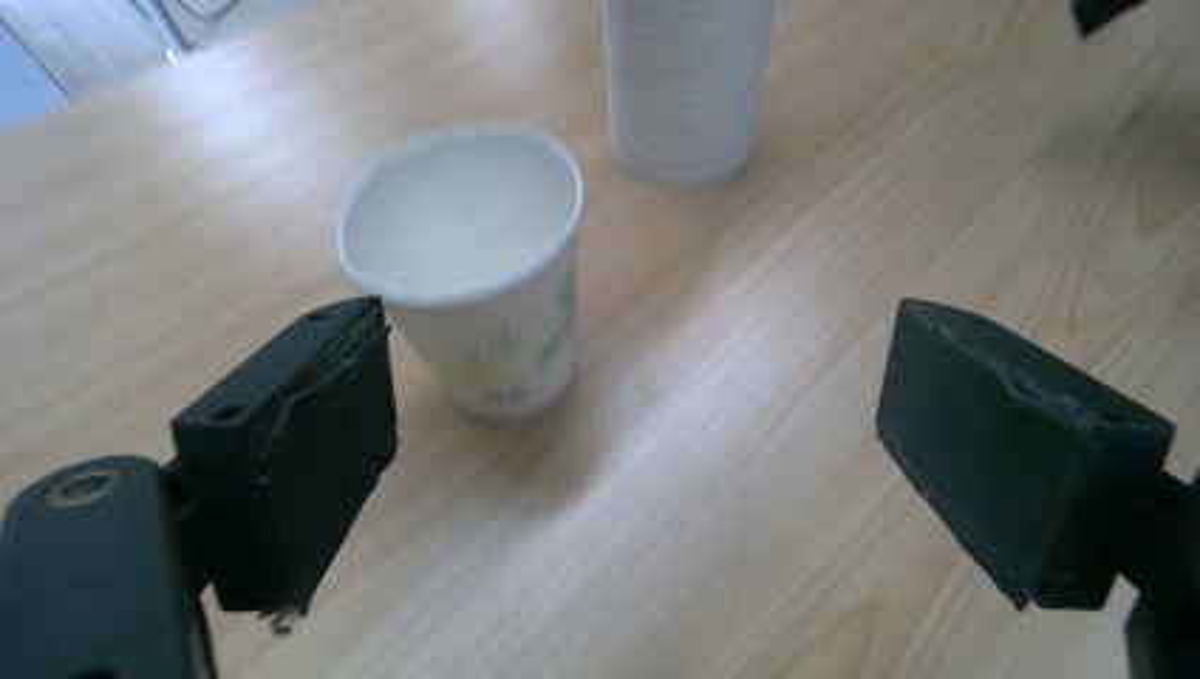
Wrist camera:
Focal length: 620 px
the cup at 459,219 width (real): 6.3 cm
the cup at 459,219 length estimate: 9.1 cm
